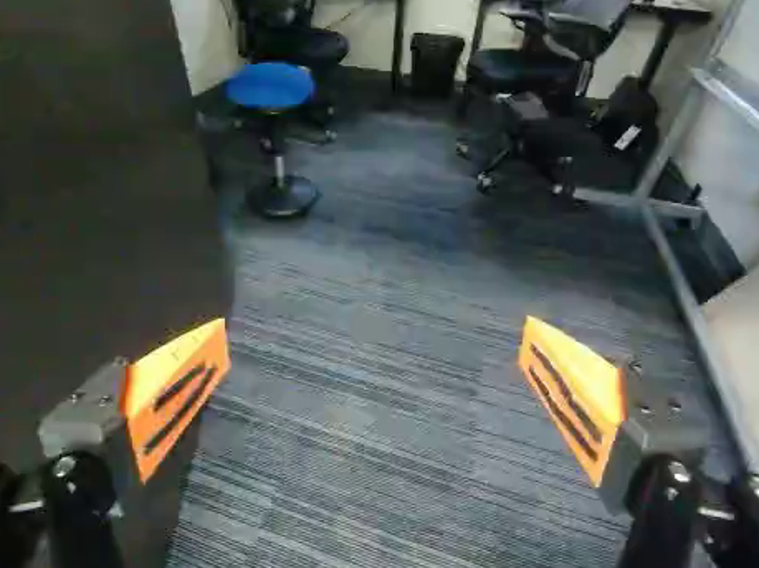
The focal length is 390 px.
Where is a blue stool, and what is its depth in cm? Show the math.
Location: (268, 89)
Opposite edges: (268, 62), (277, 217)
Apparent size = sqrt((277 - 268)**2 + (217 - 62)**2) = 155 px
Physical size ~ 60.5 cm
Depth = focal length * physical size / apparent size = 390 * 60.5 / 155 = 152.2 cm
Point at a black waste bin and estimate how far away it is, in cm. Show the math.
Location: (437, 53)
Opposite edges: (412, 64), (455, 67)
Apparent size = sqrt((455 - 412)**2 + (67 - 64)**2) = 43 px
Physical size ~ 31.2 cm
Depth = focal length * physical size / apparent size = 390 * 31.2 / 43 = 283.0 cm
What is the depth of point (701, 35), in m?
2.056
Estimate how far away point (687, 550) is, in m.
0.085
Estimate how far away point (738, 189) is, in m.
1.550
